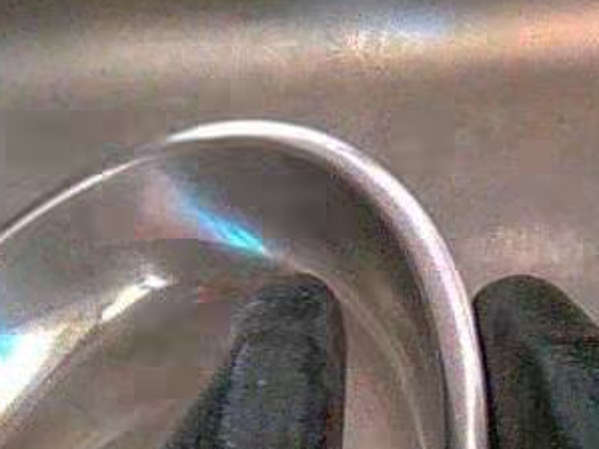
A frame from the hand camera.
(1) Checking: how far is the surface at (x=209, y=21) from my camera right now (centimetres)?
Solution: Close to 27.0 cm.
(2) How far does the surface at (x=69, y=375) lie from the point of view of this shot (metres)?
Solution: Depth: 0.185 m.
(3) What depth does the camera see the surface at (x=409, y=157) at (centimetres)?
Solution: The depth is 25.7 cm.
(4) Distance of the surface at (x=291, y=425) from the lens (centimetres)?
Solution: It's about 6.8 cm away.
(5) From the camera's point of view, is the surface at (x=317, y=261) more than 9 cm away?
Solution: Yep.
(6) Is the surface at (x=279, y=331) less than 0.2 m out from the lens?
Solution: Yep.
